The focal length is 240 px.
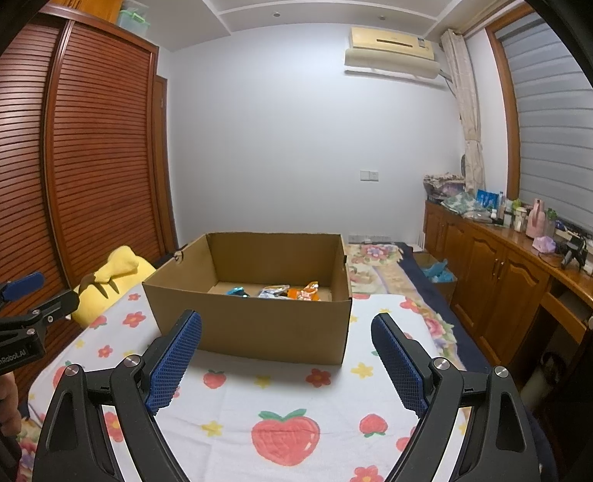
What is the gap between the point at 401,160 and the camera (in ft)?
6.410

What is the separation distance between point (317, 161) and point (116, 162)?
1.611 m

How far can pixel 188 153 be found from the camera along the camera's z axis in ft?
6.785

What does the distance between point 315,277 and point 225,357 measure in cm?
26.4

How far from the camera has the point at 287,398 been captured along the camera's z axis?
26.1 centimetres

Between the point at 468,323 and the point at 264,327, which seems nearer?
the point at 264,327

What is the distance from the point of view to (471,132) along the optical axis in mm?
1430

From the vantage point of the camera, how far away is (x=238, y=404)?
0.811 ft

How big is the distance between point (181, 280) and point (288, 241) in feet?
0.763

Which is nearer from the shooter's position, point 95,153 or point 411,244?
point 95,153

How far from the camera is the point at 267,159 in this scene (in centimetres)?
205.4

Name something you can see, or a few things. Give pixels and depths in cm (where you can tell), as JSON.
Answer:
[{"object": "bedsheet", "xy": [277, 393], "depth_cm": 26.8}, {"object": "snack packets", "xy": [292, 293]}]

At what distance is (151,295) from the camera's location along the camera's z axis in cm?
30.5

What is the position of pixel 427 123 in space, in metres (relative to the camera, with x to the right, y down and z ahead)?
(1.246, -1.115, 1.800)

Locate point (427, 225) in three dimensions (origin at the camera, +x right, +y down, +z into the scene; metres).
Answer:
(1.249, -0.153, 2.020)

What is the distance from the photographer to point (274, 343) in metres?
0.305

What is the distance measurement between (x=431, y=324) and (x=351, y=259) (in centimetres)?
66.6

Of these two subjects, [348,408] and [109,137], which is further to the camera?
[109,137]
